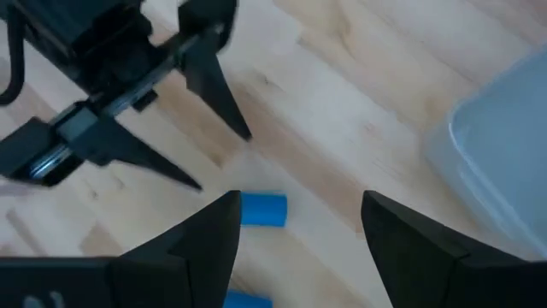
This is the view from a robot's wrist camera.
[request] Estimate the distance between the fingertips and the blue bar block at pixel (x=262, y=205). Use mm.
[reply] about 150 millimetres
